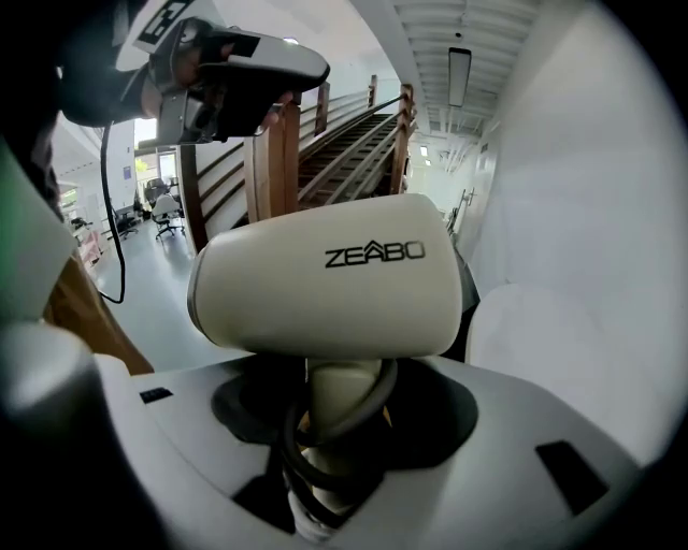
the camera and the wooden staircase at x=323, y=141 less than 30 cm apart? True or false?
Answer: false
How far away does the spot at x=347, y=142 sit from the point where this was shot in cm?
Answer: 236.4 cm
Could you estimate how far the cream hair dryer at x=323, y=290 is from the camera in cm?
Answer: 5.6 cm
